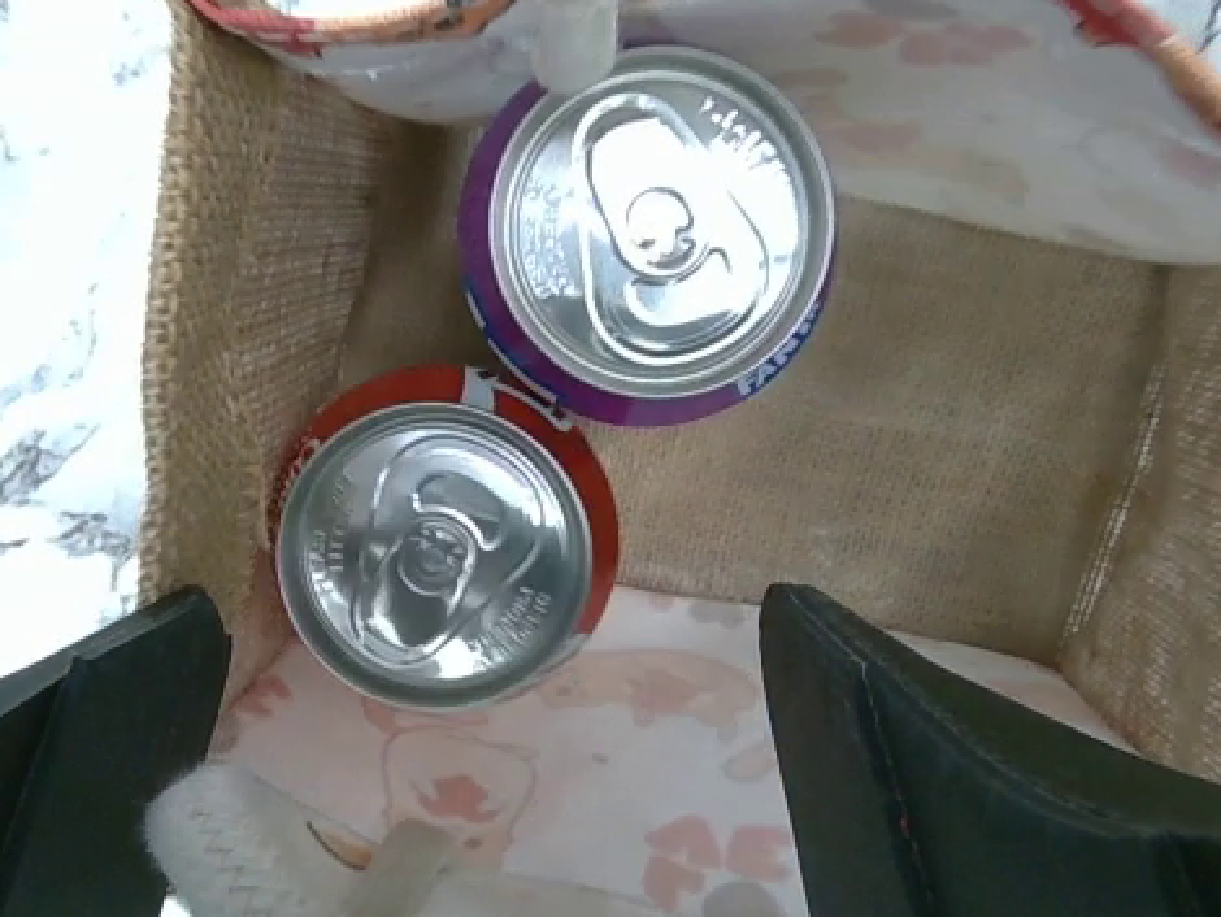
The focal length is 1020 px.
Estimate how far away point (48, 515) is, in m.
0.304
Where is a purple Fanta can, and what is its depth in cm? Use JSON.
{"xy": [648, 214], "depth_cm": 16.2}
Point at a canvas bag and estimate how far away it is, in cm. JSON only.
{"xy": [1053, 453], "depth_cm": 27.8}
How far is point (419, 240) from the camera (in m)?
0.271
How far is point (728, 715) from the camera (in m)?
0.243
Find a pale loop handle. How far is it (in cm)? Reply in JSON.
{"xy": [585, 32], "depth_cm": 12.8}
